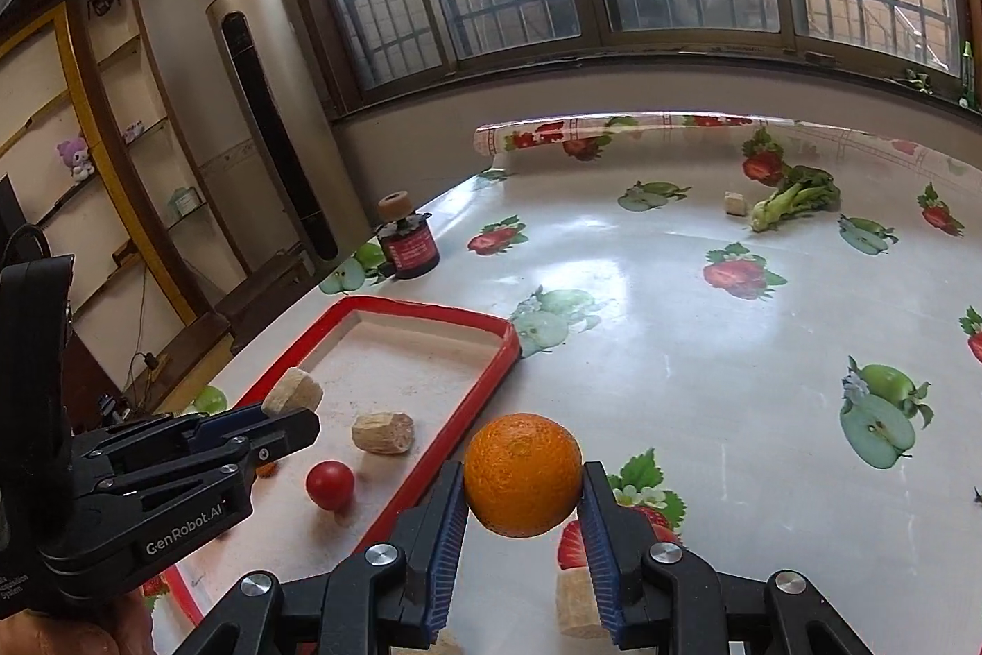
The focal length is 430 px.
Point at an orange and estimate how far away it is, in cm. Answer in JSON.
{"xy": [521, 466], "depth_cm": 10.4}
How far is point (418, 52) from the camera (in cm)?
156.3
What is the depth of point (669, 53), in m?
0.946
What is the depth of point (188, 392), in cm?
138.4
